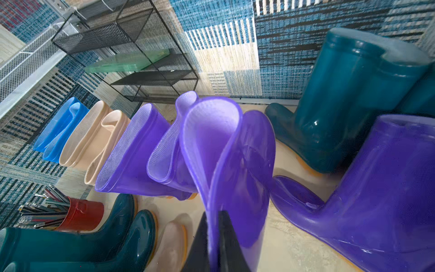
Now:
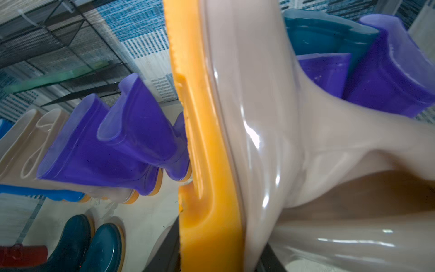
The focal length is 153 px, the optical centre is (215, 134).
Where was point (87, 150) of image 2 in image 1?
[137, 165]
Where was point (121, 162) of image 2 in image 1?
hidden
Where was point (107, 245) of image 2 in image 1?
[144, 234]
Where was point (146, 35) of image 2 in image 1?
[212, 27]
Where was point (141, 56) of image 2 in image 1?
[202, 48]
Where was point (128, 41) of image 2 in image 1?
[192, 31]
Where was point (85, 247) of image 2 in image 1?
[128, 224]
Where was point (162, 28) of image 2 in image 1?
[232, 21]
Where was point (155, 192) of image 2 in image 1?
[191, 198]
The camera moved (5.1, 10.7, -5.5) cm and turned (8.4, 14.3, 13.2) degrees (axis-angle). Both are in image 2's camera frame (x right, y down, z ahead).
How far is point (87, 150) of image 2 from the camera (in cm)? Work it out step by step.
In image 1: (137, 165)
Lens distortion: small
Without the rotation = (137, 165) rotated by (-8.4, -14.3, -13.2) degrees = (89, 224)
Shift in y = 224 - 150 = 74 px
Pixels from centre = 224 - 134 = 90 px
Depth = (focal length × move down - pixels from centre × move ahead) / shift = (153 × 10.7 - 90 × (-5.5)) / 74 = (1637.1 - (-495)) / 74 = 2132.1 / 74 = 28.8 cm
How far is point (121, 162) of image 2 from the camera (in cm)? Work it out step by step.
In image 1: hidden, so can't triangulate
Depth by eye ≈ 35.9 cm
